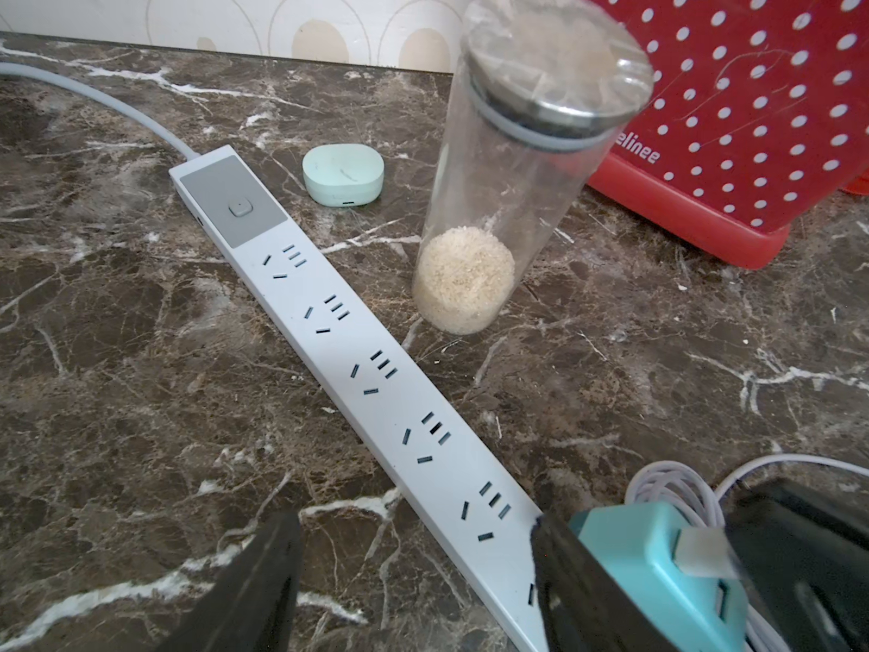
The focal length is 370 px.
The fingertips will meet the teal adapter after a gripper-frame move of 7.4 cm right, 2.5 cm down and 0.9 cm forward.
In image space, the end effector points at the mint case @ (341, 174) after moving up.
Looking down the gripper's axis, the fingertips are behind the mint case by 21.6 cm.
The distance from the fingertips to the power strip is 10.9 cm.
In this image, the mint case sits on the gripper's left.
